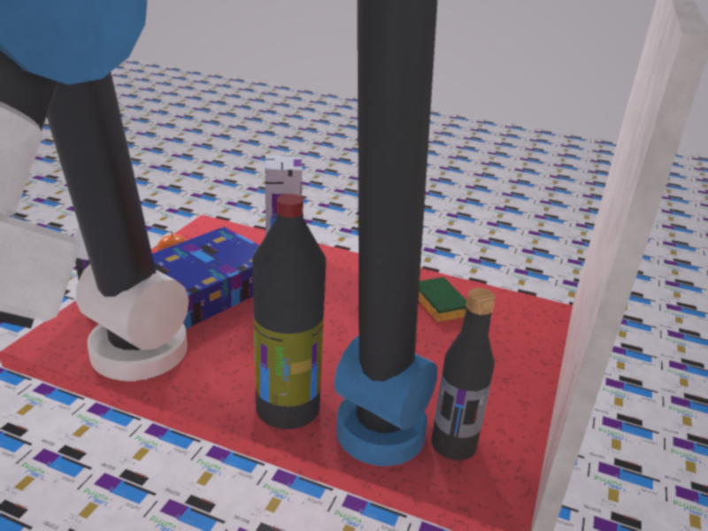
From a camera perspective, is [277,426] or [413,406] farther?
[277,426]

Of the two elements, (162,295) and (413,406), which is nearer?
(413,406)

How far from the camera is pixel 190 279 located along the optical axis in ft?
3.418

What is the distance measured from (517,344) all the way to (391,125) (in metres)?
0.580

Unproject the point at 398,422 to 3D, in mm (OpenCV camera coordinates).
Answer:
(53, 185, 759)

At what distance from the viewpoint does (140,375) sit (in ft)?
2.970

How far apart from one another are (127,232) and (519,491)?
1.913ft

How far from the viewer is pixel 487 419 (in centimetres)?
88.6

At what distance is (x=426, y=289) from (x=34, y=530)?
1323mm

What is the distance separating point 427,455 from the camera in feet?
2.701

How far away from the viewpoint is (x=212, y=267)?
1077 millimetres

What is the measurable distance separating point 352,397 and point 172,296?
30.0 centimetres

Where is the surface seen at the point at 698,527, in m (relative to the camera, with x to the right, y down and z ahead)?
(0.992, 0.755, 1.855)

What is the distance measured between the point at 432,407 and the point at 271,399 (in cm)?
23.0

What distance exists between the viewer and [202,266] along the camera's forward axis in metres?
1.078

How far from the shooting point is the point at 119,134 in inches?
30.19

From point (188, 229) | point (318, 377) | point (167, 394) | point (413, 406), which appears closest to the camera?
point (413, 406)

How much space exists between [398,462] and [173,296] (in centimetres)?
38.2

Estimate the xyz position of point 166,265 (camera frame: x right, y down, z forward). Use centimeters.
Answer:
(-31.2, 0.1, 107.3)

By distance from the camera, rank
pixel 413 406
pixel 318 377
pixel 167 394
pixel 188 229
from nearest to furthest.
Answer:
pixel 413 406
pixel 318 377
pixel 167 394
pixel 188 229

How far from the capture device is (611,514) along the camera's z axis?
1.878m

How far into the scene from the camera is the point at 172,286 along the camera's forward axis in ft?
2.934
